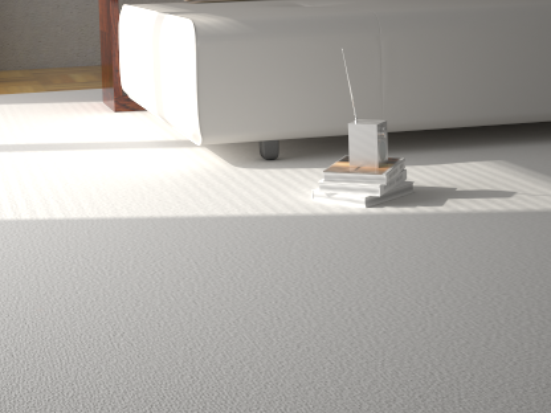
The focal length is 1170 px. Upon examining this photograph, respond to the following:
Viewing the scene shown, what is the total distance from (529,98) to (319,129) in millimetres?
793

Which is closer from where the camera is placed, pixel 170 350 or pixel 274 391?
pixel 274 391

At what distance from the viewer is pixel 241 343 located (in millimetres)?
2360

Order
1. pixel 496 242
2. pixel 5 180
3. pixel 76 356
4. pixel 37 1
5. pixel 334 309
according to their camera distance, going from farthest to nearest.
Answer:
pixel 37 1
pixel 5 180
pixel 496 242
pixel 334 309
pixel 76 356

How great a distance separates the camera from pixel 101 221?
3369 millimetres

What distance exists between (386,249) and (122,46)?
2.66 m

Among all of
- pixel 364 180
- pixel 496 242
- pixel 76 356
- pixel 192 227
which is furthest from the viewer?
pixel 364 180

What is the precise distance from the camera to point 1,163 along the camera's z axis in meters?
4.30

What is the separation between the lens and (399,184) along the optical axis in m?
3.65

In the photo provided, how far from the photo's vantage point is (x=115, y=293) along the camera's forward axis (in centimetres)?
269

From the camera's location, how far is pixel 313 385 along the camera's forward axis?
84.5 inches

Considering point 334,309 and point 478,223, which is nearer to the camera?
point 334,309

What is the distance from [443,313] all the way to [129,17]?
119 inches

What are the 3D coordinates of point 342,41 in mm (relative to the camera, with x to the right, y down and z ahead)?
(239, -577, 4152)

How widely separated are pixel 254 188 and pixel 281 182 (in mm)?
130

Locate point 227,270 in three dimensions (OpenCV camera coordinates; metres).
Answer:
(-0.12, 0.15, 2.86)

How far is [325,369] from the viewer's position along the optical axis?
2.22 m

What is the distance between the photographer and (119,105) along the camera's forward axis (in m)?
5.58

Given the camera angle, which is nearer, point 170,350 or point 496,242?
point 170,350

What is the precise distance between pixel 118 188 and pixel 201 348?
157 centimetres

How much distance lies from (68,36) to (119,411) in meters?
6.06

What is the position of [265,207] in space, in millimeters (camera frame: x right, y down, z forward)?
(-30, 1, 3523)

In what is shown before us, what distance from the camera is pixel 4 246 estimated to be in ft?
10.2
